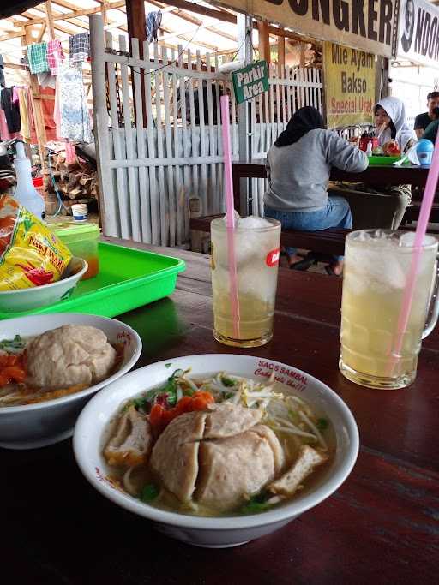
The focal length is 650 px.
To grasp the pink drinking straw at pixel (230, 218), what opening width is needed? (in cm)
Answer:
0.7 centimetres
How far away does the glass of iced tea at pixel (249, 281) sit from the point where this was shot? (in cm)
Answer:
62.2 centimetres
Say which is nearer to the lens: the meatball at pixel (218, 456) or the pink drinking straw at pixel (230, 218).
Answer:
The meatball
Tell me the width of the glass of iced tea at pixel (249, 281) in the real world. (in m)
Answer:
0.061 metres
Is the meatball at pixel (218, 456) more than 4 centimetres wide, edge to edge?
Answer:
Yes
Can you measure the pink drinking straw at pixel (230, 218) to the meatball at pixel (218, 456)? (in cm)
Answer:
26.4 centimetres
